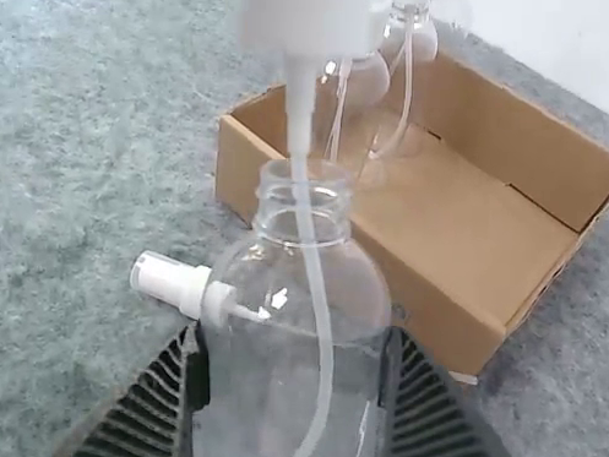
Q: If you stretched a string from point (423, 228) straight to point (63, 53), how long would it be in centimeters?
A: 24.5 cm
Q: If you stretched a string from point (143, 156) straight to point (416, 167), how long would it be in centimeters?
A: 15.9 cm
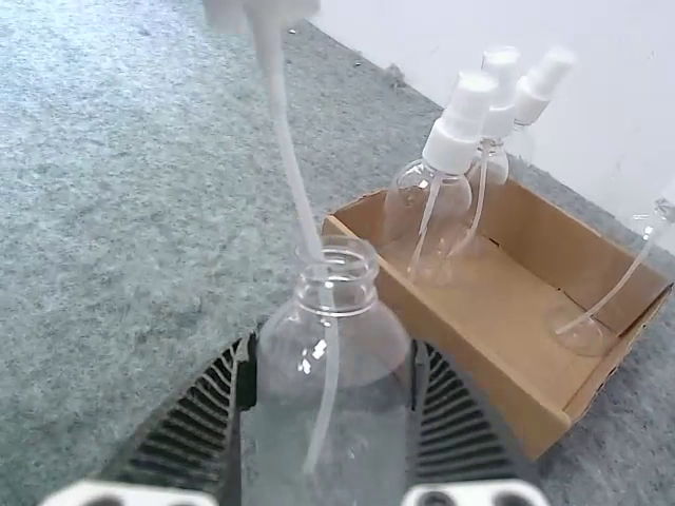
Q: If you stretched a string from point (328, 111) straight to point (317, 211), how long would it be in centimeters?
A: 16.1 cm
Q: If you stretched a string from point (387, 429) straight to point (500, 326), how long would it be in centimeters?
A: 19.9 cm
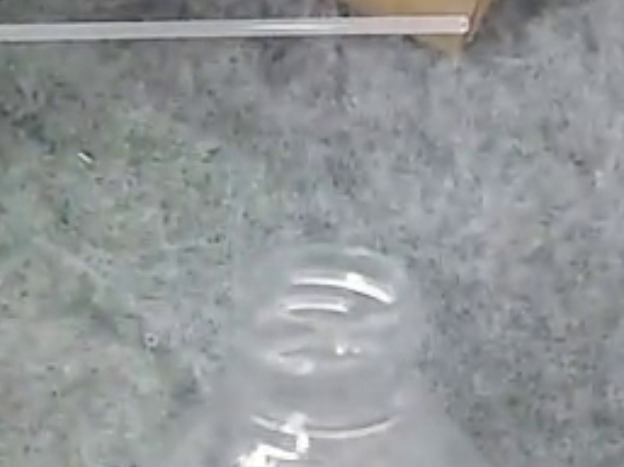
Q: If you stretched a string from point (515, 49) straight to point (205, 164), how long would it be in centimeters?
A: 6.8 cm
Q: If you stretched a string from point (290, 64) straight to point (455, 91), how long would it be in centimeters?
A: 3.4 cm
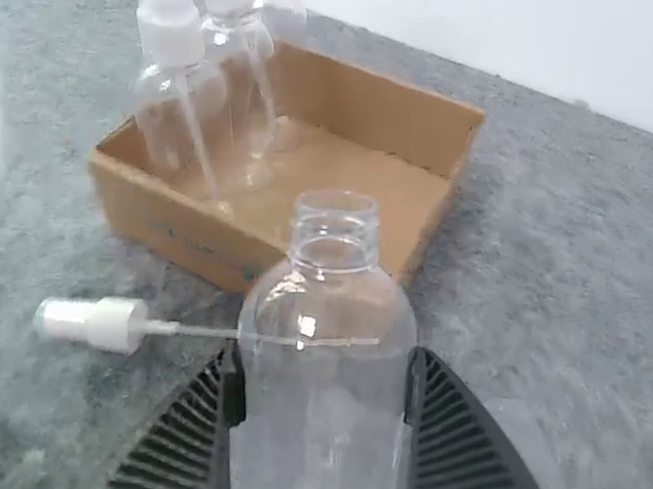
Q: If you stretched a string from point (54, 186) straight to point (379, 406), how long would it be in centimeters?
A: 25.8 cm
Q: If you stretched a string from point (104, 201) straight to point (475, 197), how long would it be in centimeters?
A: 21.8 cm
